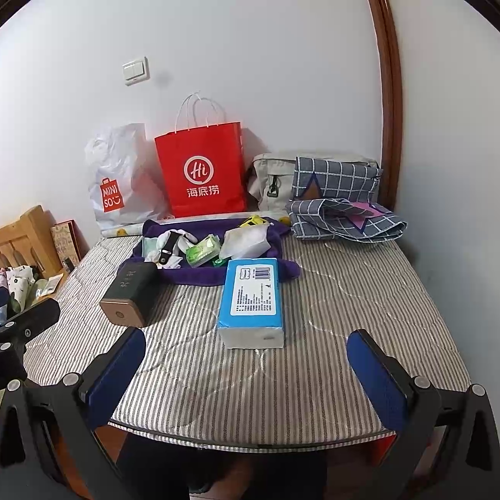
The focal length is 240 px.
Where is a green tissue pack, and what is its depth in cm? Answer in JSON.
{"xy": [202, 250], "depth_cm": 51.0}
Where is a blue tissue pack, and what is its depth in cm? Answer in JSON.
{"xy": [252, 300], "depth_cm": 34.5}
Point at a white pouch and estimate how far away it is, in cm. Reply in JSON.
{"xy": [246, 240], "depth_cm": 48.3}
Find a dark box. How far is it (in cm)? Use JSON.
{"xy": [130, 294], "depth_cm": 37.3}
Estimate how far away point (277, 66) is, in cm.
52.2
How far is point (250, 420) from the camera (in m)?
0.255
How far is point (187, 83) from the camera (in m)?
0.559
